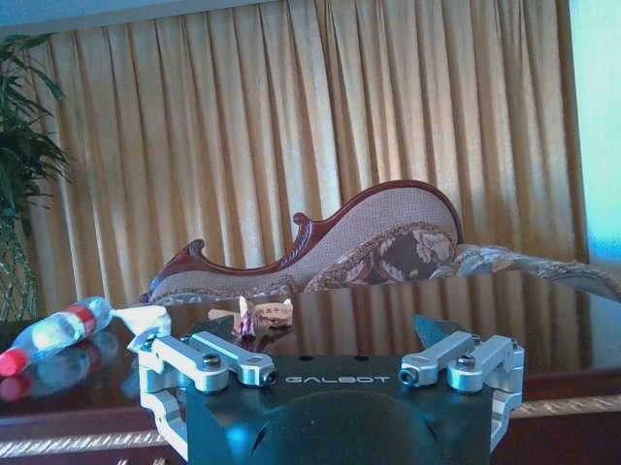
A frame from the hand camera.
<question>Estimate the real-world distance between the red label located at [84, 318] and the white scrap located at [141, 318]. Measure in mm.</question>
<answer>Estimated: 141 mm.</answer>
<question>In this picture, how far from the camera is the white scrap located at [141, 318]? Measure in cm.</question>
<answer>The camera is 53.6 cm from the white scrap located at [141, 318].</answer>
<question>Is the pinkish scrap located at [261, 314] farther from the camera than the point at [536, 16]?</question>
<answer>Nope.</answer>
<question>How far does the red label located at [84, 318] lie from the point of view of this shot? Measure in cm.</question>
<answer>The red label located at [84, 318] sits about 60.5 cm away.</answer>
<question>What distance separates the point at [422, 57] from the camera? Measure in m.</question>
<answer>The depth is 2.448 m.</answer>
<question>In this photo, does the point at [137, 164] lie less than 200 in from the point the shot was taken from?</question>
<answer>Yep.</answer>
